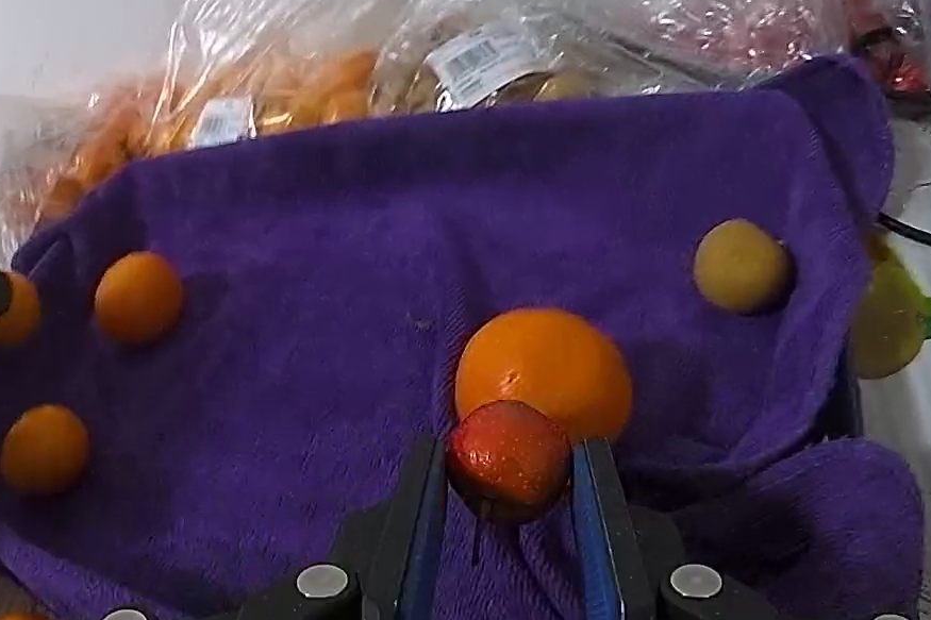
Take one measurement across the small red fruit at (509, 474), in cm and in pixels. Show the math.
Real span ≈ 2.2 cm
Opposite edges: (509, 401), (509, 521)
Span in pixels = 521 − 401 = 120 px
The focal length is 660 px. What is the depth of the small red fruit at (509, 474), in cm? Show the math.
Distance from the camera = focal length × real span ÷ span in pixels = 660 × 2.2 ÷ 120 = 12.1 cm
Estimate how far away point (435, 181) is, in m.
0.262
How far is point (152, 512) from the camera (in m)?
0.182
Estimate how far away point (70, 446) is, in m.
0.190
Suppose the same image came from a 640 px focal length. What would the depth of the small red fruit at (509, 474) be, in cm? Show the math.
Distance from the camera = focal length × real span ÷ span in pixels = 640 × 2.2 ÷ 120 = 11.7 cm
